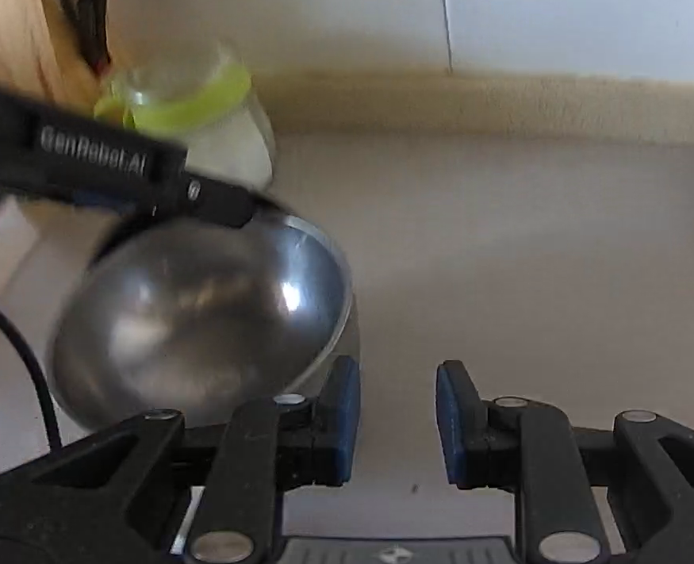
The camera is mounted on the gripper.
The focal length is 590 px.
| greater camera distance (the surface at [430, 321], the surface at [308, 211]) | The surface at [308, 211]. |
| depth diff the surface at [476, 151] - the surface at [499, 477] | 29.0 cm. |
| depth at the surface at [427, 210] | 35.2 cm. |
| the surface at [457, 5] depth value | 34.4 cm. |
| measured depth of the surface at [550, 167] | 35.8 cm. |
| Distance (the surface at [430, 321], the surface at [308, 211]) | 11.9 cm. |
